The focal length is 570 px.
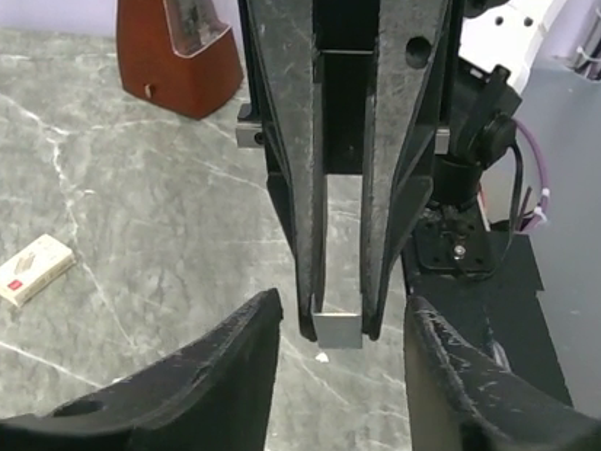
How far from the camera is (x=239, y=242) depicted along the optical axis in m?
0.51

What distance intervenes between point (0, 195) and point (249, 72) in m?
0.41

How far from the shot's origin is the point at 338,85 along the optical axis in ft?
0.63

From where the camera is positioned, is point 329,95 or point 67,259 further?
point 67,259

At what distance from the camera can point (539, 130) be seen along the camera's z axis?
0.64 metres

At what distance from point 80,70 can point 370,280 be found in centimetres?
59.4

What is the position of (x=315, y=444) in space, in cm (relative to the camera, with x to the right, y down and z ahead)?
(1.0, 15.1, 38.9)

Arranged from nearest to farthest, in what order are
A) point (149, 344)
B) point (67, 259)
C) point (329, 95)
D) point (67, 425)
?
point (67, 425) → point (329, 95) → point (149, 344) → point (67, 259)

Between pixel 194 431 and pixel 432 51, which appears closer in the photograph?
pixel 194 431

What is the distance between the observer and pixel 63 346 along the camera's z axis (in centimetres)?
43.0

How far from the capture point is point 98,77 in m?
0.65

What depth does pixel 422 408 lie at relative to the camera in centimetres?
9.2

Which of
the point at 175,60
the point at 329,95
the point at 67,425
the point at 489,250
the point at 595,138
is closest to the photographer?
the point at 67,425

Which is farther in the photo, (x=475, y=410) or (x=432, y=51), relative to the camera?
(x=432, y=51)

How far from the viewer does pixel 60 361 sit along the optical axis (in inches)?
16.60

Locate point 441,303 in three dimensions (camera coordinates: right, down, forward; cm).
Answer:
(11.9, 6.6, 47.0)

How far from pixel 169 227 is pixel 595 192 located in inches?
17.06

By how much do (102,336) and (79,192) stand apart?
156 mm

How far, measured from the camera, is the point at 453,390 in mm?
83

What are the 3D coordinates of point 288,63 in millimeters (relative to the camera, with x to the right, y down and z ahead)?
(-3, -44, 158)

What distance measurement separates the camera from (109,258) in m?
0.49

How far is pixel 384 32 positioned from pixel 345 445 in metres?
0.31

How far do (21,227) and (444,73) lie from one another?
0.42 metres
